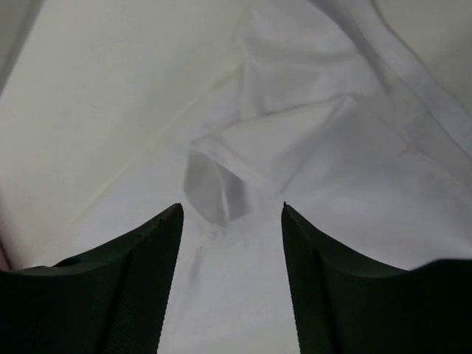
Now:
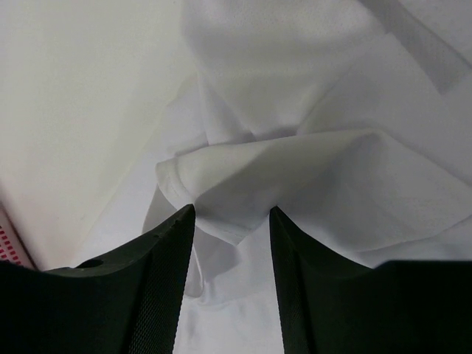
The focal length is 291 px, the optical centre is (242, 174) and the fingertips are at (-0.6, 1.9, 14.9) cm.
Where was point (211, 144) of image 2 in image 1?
[245, 120]
